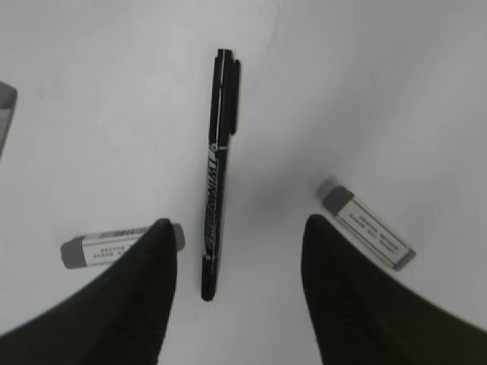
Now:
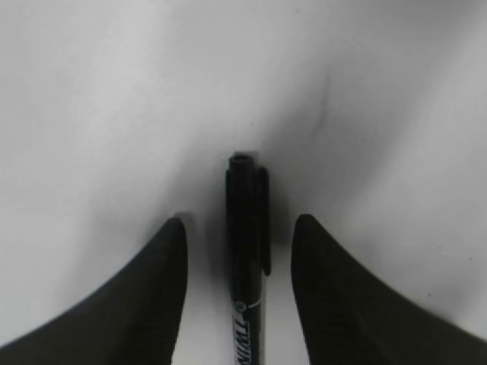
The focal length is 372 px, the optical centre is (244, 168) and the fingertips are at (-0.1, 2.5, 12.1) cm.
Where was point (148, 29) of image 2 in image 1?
out of view
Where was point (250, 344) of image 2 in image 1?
[217, 177]
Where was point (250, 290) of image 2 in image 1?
[221, 135]
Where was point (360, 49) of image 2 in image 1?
out of view
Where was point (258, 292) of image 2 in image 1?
[226, 141]
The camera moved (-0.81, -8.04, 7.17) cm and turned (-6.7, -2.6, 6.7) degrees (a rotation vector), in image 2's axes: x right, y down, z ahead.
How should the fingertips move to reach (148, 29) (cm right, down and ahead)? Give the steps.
In image 1: out of view, so can't triangulate
Estimated depth: about 10.4 cm
Right of the camera = (x - centre x) * depth / focal length = (148 - 244) * 10.4 / 372 = -2.7 cm
Down from the camera = (y - centre y) * depth / focal length = (29 - 168) * 10.4 / 372 = -3.9 cm
From the fingertips = (right, down, depth) - fingertips = (-2.7, -3.9, 10.4) - (-0.1, 2.5, 12.1) = (-2.6, -6.4, -1.7) cm
Between the fingers? no
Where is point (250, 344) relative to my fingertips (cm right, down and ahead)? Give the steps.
In image 1: (217, 177)
Lens distortion: small
Corrected for the turn = (217, 177) rotated by (6.7, 2.6, -6.7) degrees = (233, 136)
Parallax in y = 136 - 344 = -208 px
Pixels from centre = 136 - 168 = -32 px
Depth = (focal length * move down - pixels from centre * move ahead) / parallax = (372 * (-8.04) - (-32) * 7.17) / (-208) = (-2990.88 - (-229.44)) / (-208) = -2761.44 / (-208) = 13.3 cm
Right of the camera = (x - centre x) * depth / focal length = (250 - 244) * 13.3 / 372 = 0.2 cm
Down from the camera = (y - centre y) * depth / focal length = (344 - 168) * 13.3 / 372 = 6.3 cm
From the fingertips = (right, down, depth) - fingertips = (0.2, 6.3, 13.3) - (-0.1, 2.5, 12.1) = (0.3, 3.8, 1.2) cm
Between the fingers? no
